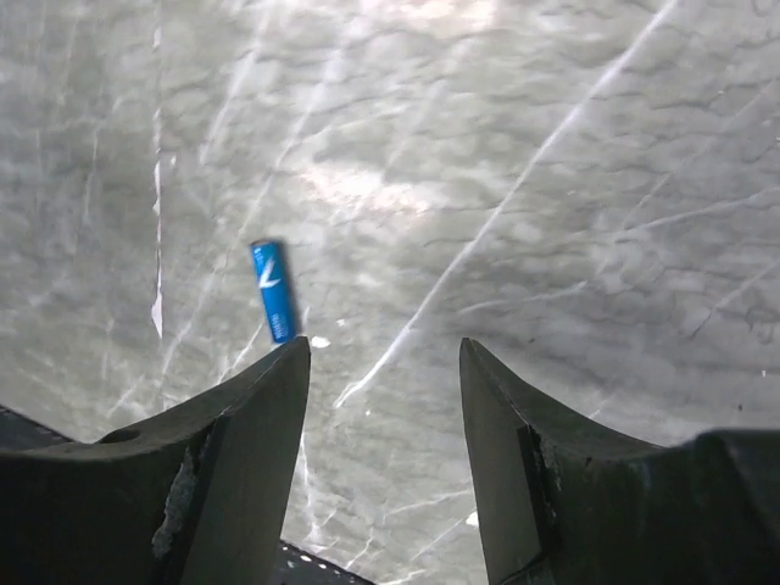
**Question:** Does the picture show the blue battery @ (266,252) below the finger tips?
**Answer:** No.

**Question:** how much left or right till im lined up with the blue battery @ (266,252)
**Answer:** Left: 0.048 metres.

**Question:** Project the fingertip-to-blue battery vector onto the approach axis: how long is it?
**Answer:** ~0.053 metres.

